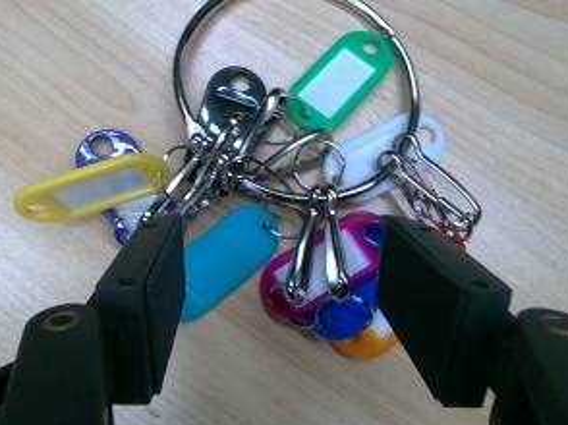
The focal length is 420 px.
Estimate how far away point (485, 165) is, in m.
0.153
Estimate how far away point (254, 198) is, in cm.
13.8
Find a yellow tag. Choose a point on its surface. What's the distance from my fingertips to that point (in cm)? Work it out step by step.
Where the fingertips would meet: pixel (279, 256), depth ≈ 11.2 cm
Yellow tag: pixel (91, 190), depth ≈ 12.4 cm
Forward = object depth − fingertip depth = 12.4 − 11.2 = 1.2 cm
Right of the fingertips ≈ -5.5 cm
Down from the fingertips ≈ -1.9 cm
Total distance = √(forward² + right² + down²) = √(1.2² + (-5.5)² + (-1.9)²) = 5.9 cm
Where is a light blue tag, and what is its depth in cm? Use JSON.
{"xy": [225, 259], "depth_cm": 14.0}
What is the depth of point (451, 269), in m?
0.075
